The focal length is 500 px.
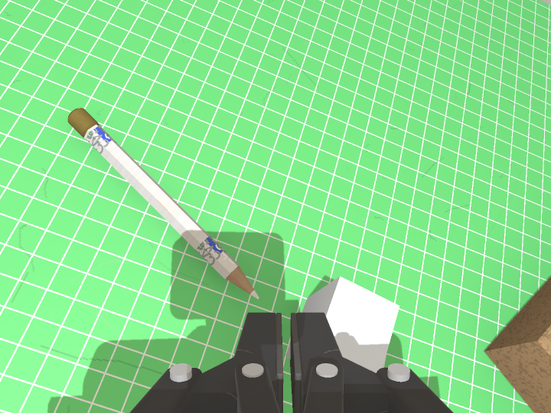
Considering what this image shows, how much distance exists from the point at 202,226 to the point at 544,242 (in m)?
0.175

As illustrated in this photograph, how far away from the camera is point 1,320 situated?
0.175m

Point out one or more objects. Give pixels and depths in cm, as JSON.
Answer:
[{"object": "pencil", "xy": [159, 199], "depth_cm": 20.0}, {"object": "block", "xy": [356, 321], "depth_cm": 17.3}]

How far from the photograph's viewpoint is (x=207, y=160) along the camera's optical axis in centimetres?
22.1

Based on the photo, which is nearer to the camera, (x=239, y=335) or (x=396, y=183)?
(x=239, y=335)

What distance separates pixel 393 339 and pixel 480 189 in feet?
0.317

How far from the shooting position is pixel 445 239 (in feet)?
0.787

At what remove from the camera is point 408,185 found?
24.6 cm

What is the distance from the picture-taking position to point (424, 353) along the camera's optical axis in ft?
0.702

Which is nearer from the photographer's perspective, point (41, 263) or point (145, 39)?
point (41, 263)

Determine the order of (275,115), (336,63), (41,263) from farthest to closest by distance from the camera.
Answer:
1. (336,63)
2. (275,115)
3. (41,263)

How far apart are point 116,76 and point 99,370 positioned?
126 mm

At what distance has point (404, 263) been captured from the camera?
22.9 centimetres

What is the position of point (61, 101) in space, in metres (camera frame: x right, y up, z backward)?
(-0.091, 0.045, -0.213)

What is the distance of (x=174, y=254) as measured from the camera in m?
0.201

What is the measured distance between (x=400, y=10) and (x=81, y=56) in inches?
7.15

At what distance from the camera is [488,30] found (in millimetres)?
309

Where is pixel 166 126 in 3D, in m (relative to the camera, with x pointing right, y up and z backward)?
(-0.048, 0.035, -0.222)
